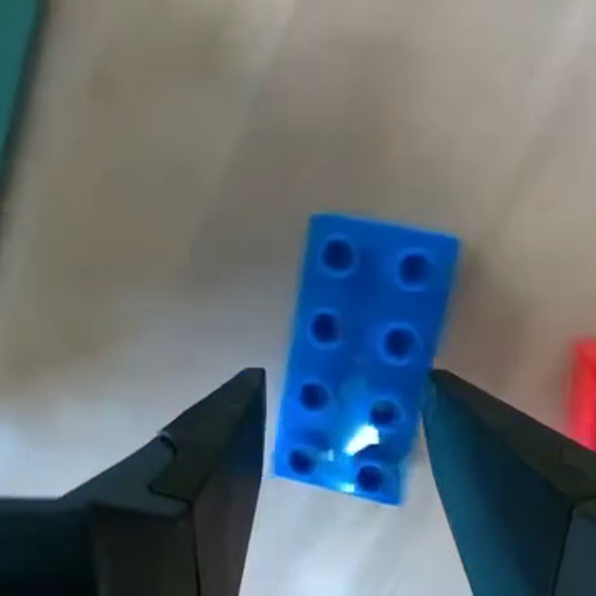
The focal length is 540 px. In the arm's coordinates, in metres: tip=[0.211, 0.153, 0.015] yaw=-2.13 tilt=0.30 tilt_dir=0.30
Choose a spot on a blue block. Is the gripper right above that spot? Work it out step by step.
Blue block: at (379, 265)
Spot straight below the gripper: (357, 389)
Gap right in the image ≈ 0.004 m
Gap up in the image ≈ 0.026 m
Image right, in the arm's axes = (cos(yaw), sin(yaw)) = (cos(-2.13), sin(-2.13)) = (-0.531, -0.848)
Image up, in the arm's axes = (-sin(yaw), cos(yaw)) = (0.848, -0.531)
Move = gap right × image right + gap up × image up = 0.004 × (-0.531, -0.848) + 0.026 × (0.848, -0.531) = (0.020, -0.017) m
Goal = tip + move = (0.211, 0.153) + (0.020, -0.017) = (0.231, 0.136) m
Length of the move = √(0.020² + (-0.017)²) = 0.026 m
Lined up (within 0.02 m)? 0.026 ≥ 0.02, so no
